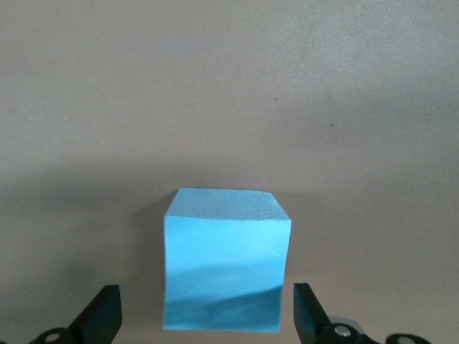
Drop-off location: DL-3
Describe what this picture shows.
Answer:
A light blue block sits on a plain greyish surface between the two black fingers of a gripper.
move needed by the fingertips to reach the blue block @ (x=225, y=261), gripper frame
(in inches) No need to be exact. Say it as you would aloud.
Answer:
right by zero inches; up by one inch; back by one inch
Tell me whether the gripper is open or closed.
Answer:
Open
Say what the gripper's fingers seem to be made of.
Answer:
They look like black plastic with metal screws.
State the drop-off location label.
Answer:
DL-3
